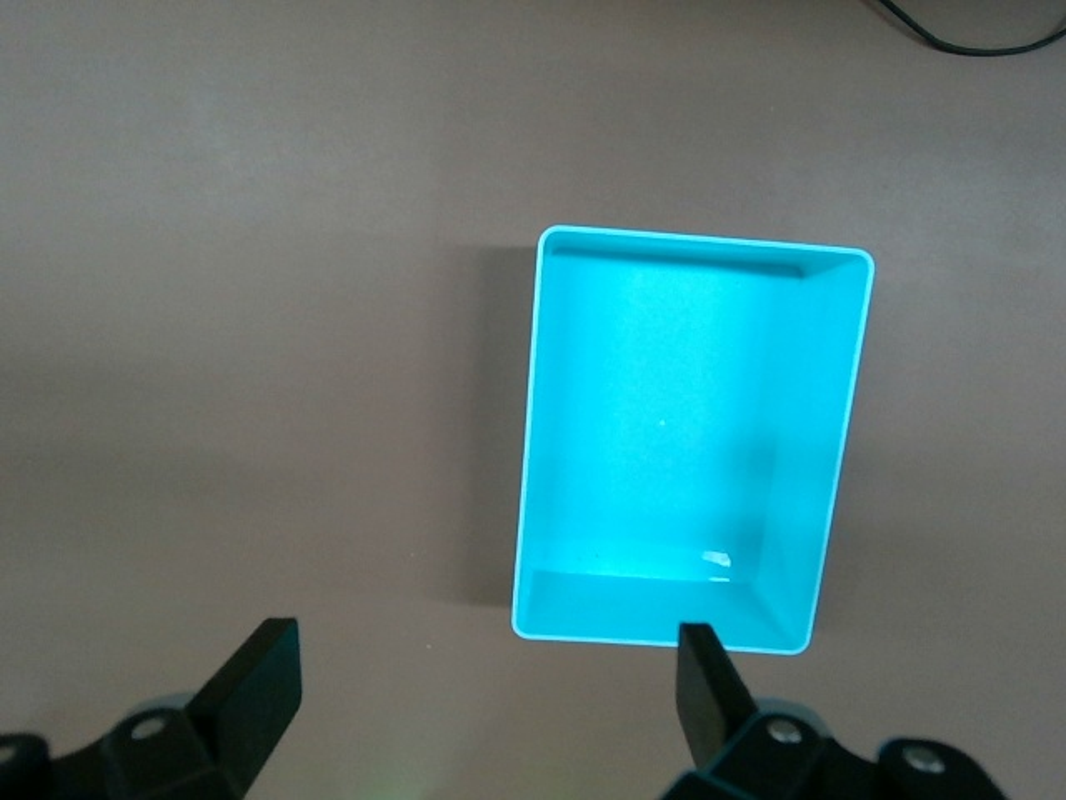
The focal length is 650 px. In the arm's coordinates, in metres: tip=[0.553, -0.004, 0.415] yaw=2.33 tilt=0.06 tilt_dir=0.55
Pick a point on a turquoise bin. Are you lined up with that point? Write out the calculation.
Turquoise bin: pixel (693, 359)
Spot straight below the gripper: (525, 389)
Offset right in the image ≈ 0.149 m
Offset up in the image ≈ 0.027 m
Image right, in the arm's axes = (cos(yaw), sin(yaw)) = (cos(2.33), sin(2.33)) = (-0.688, 0.725)
Image up, in the arm's axes = (-sin(yaw), cos(yaw)) = (-0.725, -0.688)
Move = offset right × image right + offset up × image up = 0.149 × (-0.688, 0.725) + 0.027 × (-0.725, -0.688) = (-0.122, 0.089) m
Goal = tip + move = (0.553, -0.004) + (-0.122, 0.089) = (0.431, 0.085) m
Length of the move = √((-0.122)² + 0.089²) = 0.151 m
Lined up (within 0.02 m)? 0.151 ≥ 0.02, so no
